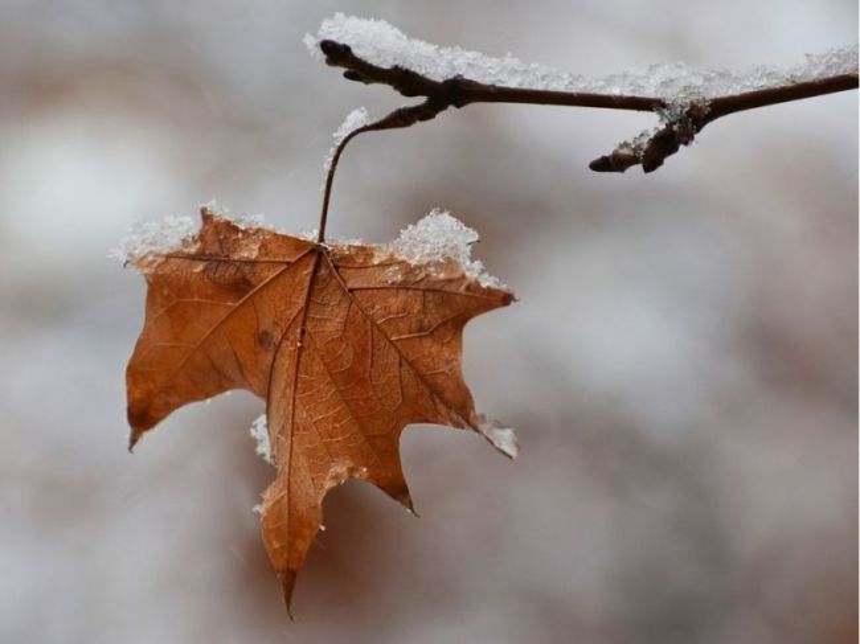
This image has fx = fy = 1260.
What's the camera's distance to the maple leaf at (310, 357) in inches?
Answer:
11.7 in.
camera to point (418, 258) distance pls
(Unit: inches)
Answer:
11.1 in.
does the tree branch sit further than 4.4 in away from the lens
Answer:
Yes.
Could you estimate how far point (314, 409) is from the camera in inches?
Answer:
11.6 in.
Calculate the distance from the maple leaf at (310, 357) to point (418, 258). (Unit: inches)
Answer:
1.5 in.
